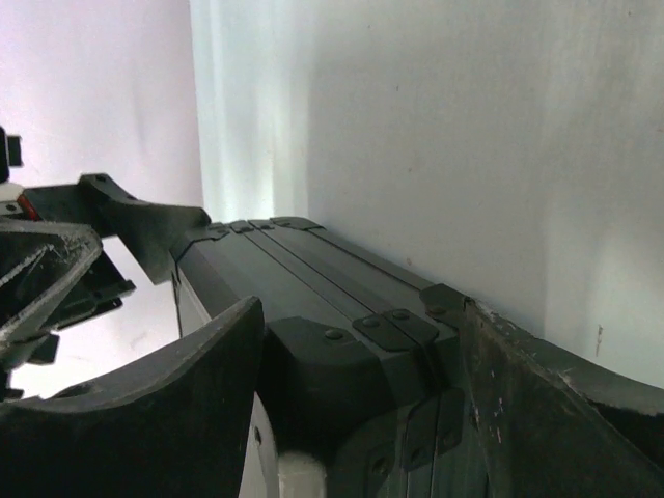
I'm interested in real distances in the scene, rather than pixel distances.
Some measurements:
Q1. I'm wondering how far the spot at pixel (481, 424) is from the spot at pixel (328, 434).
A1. I'd say 4.0 cm.

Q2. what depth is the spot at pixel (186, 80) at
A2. Estimated at 67.9 cm.

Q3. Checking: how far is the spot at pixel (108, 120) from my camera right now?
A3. 65.4 cm.

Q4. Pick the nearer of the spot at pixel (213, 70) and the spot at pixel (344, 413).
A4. The spot at pixel (344, 413), by the look of it.

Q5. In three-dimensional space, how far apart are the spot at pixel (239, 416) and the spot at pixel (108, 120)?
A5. approx 65.6 cm

